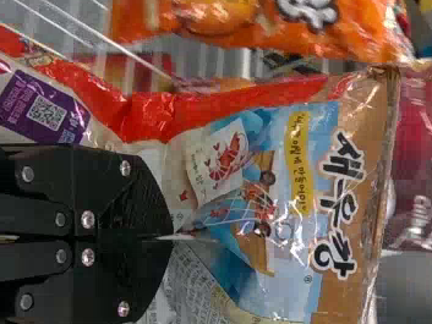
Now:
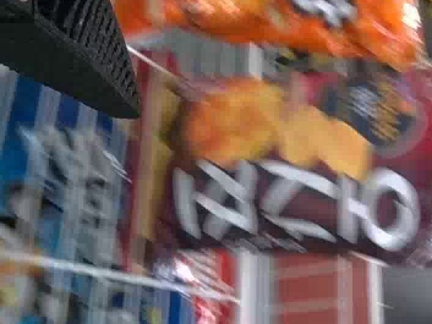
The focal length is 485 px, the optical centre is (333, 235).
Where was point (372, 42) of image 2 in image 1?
[353, 44]
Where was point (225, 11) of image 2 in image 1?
[218, 18]
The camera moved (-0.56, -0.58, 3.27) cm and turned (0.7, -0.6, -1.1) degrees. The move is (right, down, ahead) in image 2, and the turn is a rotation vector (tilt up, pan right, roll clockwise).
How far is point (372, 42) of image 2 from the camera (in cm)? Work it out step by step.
Match in image 1: (353, 44)
Lens distortion: small
Without the rotation = (353, 44) rotated by (-0.7, 0.6, 1.1) degrees = (362, 51)
Disparity in x = 362 − 372 = -10 px
Pixels from centre = 362 − 333 = 29 px
Depth = (focal length × move right − pixels from centre × move ahead) ÷ disparity = (485 × (-0.56) − 29 × 3.27) ÷ (-10) = (-271.6 − 94.83) ÷ (-10) = -366.43 ÷ (-10) = 36.6 cm
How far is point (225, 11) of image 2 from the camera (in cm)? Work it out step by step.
Match in image 1: (218, 18)
Lens distortion: small
Without the rotation = (218, 18) rotated by (-0.7, 0.6, 1.1) degrees = (228, 23)
Disparity in y = 23 − 11 = 12 px
Pixels from centre = 23 − 235 = -212 px
Depth = (focal length × move down − pixels from centre × move ahead) ÷ disparity = (485 × (-0.58) − (-212) × 3.27) ÷ 12 = (-281.3 − (-693.24)) ÷ 12 = 411.94 ÷ 12 = 34.3 cm
